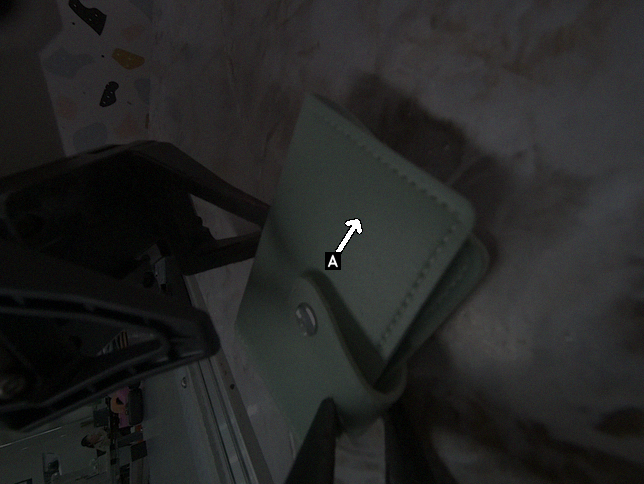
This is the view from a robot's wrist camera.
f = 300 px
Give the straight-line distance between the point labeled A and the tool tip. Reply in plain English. Distance from the fingertips to the point labeled A: 5.8 cm.
